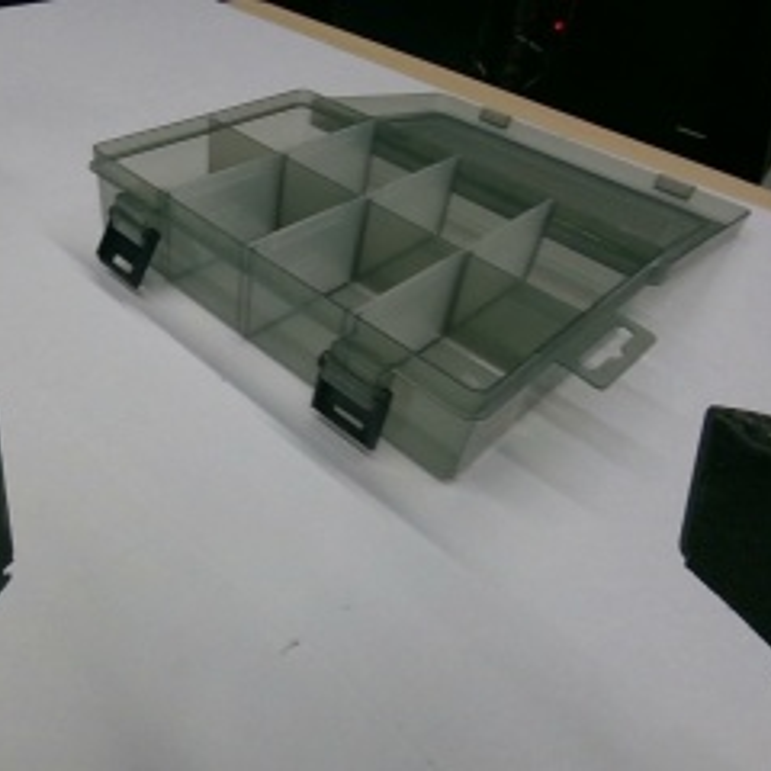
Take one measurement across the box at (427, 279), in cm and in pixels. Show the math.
Physical size ~ 21.7 cm
Opposite edges: (95, 155), (637, 357)
Size in pixels = sqrt((637 - 95)**2 + (357 - 155)**2) = 578 px
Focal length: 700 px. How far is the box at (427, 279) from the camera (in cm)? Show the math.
Depth = focal length * physical size / size in pixels = 700 * 21.7 / 578 = 26.3 cm
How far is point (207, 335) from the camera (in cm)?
26.9
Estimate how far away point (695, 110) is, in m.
1.70
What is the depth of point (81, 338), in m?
0.26
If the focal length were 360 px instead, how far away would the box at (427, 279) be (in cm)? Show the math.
Depth = focal length * physical size / size in pixels = 360 * 21.7 / 578 = 13.5 cm
